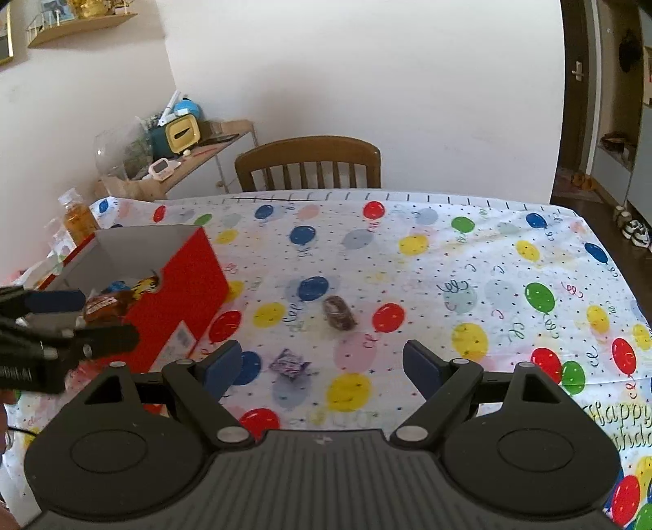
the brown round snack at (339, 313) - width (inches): 1.1
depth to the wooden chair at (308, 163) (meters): 0.886
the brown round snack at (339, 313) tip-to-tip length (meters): 0.042
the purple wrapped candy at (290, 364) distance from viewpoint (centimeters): 29.6
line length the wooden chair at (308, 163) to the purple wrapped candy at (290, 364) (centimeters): 72.6
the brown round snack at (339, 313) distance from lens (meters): 0.311
